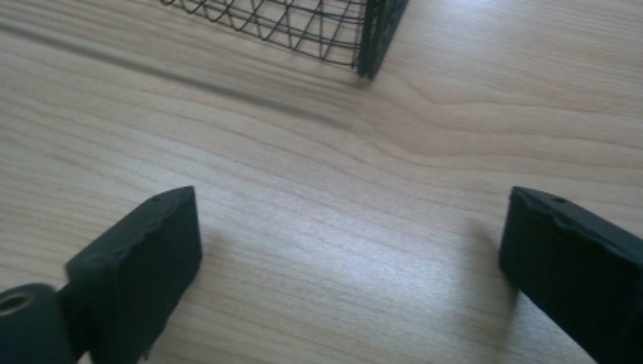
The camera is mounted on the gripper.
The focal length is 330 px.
[request] please estimate depth for point (310,214)
a. 0.107 m
b. 0.058 m
[reply] a
[request] How far off is point (217,46) from whoever took this picture?
a. 0.079 m
b. 0.140 m
[reply] b
[request] At what distance from the camera does point (175,343) appear?
a. 0.090 m
b. 0.047 m
[reply] a
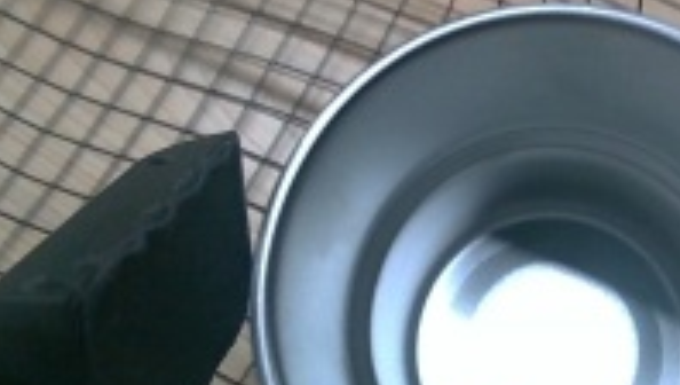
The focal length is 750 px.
[request] please estimate depth for point (121,166)
a. 0.130 m
b. 0.370 m
c. 0.219 m
[reply] c
[request] How far off is point (53,197) from whoever took this picture?
a. 0.117 m
b. 0.221 m
c. 0.032 m
d. 0.062 m
[reply] b
[request] At what distance from the camera does point (245,146) appear?
a. 0.070 m
b. 0.041 m
c. 0.211 m
d. 0.122 m
[reply] c
